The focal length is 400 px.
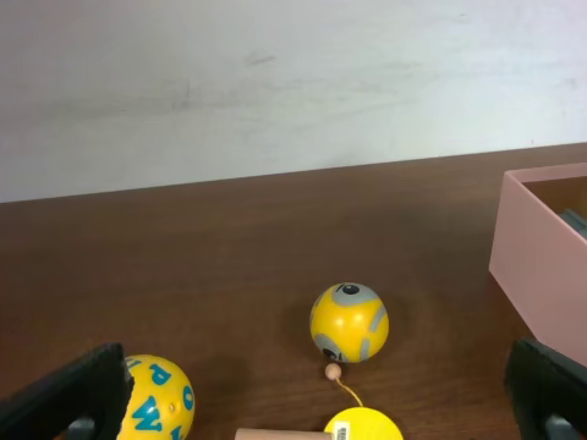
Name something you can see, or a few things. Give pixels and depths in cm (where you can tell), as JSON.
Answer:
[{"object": "yellow-and-grey ball", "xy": [347, 320], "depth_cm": 26.5}, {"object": "string", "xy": [351, 391]}]

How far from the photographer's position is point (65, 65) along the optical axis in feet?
1.817

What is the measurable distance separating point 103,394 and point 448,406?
236 mm

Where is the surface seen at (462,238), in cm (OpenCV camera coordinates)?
(18.2, 2.0, 41.4)

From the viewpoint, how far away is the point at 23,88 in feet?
1.870

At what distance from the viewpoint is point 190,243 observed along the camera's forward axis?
1.564 feet

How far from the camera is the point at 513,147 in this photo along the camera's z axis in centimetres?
60.3

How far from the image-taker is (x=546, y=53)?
536 mm

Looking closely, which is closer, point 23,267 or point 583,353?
point 583,353

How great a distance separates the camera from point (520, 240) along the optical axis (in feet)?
0.981

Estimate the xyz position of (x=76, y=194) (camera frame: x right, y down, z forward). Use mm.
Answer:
(-341, -40, 649)

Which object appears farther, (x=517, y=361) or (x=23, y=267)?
(x=23, y=267)

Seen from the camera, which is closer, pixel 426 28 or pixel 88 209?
pixel 426 28

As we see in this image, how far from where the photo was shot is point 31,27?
533 mm

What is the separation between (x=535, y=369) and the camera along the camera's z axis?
0.263 feet

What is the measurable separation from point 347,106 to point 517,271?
1.158 feet

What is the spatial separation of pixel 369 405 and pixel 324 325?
0.201 feet

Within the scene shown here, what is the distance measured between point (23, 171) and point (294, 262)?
0.473m
